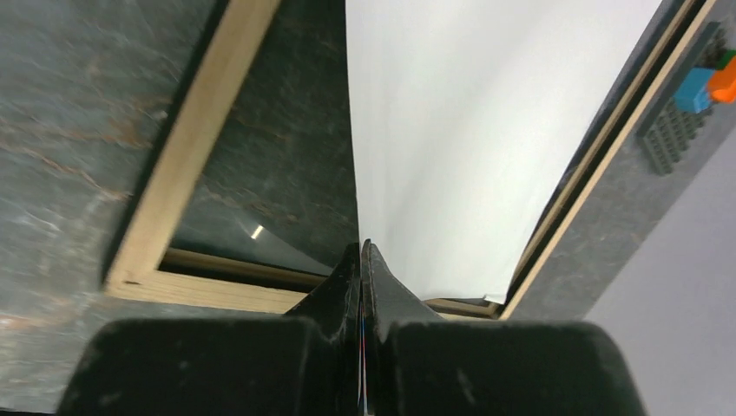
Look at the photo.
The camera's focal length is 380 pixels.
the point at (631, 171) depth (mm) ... 428
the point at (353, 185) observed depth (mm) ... 217
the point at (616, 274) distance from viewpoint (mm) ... 570
